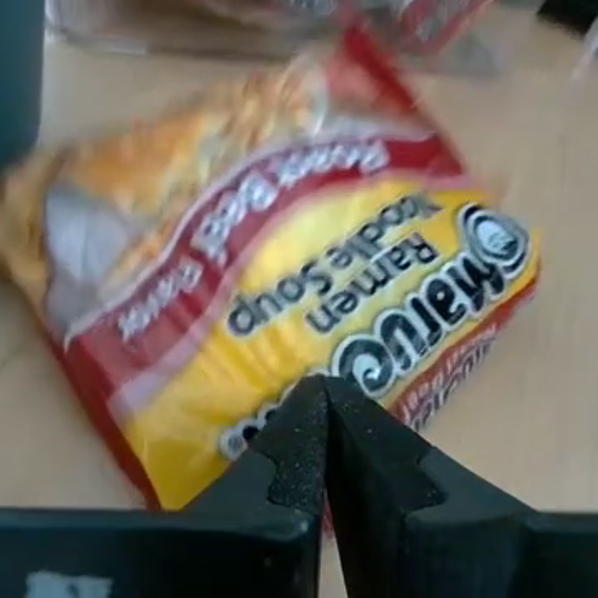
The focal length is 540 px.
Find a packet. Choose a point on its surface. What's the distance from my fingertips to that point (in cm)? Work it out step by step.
Where the fingertips would meet: at (319, 399), depth ≈ 11.0 cm
Packet: at (258, 243), depth ≈ 12.6 cm
Ahead = object depth - fingertip depth = 12.6 - 11.0 = 1.6 cm
Right of the fingertips ≈ -1.3 cm
Down from the fingertips ≈ -3.4 cm
Distance = √(ahead² + right² + down²) = √(1.6² + (-1.3)² + (-3.4)²) = 4.0 cm
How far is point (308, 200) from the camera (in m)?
0.132
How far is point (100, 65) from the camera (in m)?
0.229
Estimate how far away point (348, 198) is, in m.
0.135
